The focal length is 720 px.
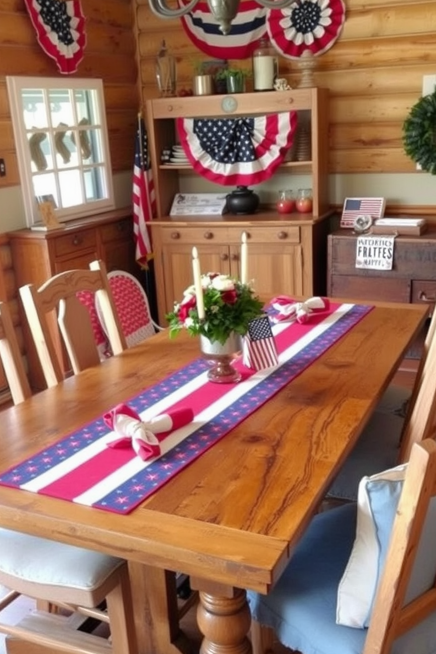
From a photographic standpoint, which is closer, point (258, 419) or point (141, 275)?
point (258, 419)

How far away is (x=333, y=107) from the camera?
4608mm

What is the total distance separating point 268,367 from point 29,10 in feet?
9.10

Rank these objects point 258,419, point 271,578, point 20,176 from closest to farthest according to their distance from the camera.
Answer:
point 271,578
point 258,419
point 20,176

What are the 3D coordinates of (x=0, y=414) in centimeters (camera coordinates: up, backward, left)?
(-25, -203, 62)

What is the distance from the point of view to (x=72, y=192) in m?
4.57

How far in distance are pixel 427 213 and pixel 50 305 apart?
285 centimetres

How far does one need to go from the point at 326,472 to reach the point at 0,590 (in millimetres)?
1424

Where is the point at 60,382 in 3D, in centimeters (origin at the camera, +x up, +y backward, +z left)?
(-18, -233, 51)

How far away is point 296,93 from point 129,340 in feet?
5.77

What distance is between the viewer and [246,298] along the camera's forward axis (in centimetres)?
210

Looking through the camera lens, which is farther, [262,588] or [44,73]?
[44,73]

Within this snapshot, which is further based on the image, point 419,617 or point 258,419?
point 258,419

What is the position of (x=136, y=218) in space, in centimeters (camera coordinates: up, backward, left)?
(71, -474, 54)

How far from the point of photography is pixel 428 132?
13.9 feet

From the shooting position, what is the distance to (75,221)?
4408 millimetres

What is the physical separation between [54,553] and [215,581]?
1.91 ft

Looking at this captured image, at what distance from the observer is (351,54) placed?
14.6 feet

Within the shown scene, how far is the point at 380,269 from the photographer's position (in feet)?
13.8

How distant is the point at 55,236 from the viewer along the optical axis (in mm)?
3962

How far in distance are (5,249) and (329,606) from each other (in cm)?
302

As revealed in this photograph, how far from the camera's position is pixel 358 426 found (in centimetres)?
184

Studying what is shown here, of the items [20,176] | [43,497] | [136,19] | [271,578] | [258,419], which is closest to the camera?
[271,578]
